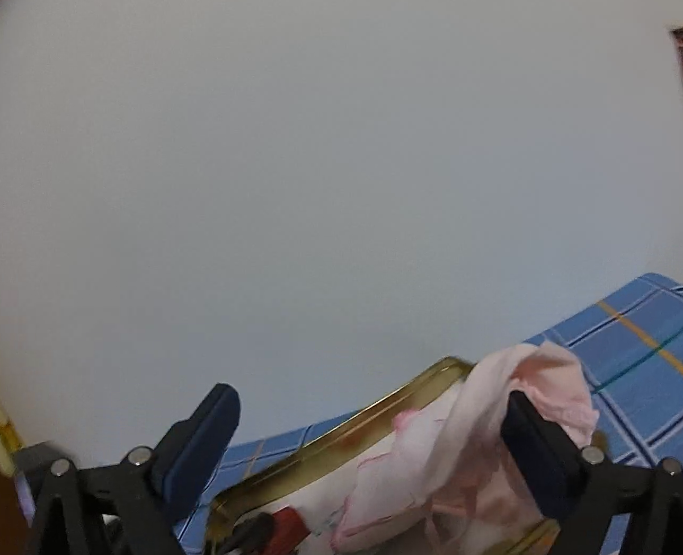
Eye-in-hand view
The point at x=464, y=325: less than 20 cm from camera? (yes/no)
no
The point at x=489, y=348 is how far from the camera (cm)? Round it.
Estimated at 34 cm.
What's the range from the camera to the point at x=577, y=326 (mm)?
The camera is 302 mm from the point at x=577, y=326.
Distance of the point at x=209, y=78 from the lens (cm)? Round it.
28 cm or so.
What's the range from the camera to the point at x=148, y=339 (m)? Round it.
0.37 m or so.
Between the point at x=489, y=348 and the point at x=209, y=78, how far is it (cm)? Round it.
Approximately 44 cm.
